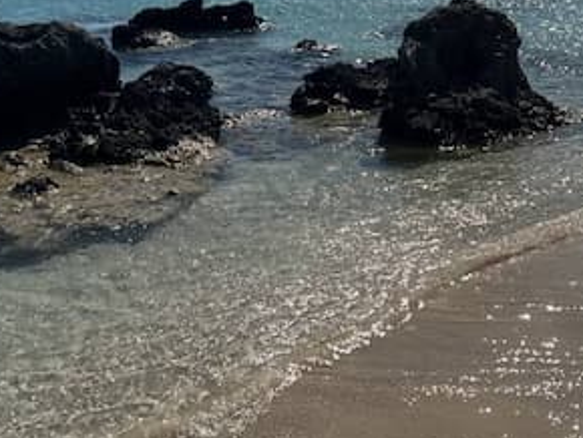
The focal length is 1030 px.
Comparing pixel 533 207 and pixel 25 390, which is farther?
pixel 533 207

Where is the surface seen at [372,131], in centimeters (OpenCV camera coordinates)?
(157, -169, 1976)

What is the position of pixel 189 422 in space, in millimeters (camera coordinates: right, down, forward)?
(-774, 1556, 8009)

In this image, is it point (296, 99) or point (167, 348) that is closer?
point (167, 348)

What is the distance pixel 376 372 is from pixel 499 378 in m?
1.01

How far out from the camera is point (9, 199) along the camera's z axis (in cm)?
1527

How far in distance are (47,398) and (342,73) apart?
49.7ft

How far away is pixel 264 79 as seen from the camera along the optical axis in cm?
2783

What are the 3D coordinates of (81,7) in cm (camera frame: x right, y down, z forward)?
(-1174, -1187, 5738)

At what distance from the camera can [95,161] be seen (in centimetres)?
1735

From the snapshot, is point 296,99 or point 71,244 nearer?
point 71,244

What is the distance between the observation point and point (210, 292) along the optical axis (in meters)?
10.8

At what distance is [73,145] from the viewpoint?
17.7 m

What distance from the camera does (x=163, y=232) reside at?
13307 millimetres

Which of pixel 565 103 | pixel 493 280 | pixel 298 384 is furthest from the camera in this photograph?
pixel 565 103

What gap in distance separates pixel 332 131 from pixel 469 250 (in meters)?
8.44

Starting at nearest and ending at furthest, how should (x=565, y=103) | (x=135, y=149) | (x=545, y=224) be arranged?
(x=545, y=224) → (x=135, y=149) → (x=565, y=103)

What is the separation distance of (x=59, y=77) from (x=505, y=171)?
9.33m

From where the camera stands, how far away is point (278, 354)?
30.2 feet

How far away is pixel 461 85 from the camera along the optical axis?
805 inches

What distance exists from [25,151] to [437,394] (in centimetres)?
1209

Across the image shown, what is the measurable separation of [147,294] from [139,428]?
3051mm

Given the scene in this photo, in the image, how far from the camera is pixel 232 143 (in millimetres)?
19182
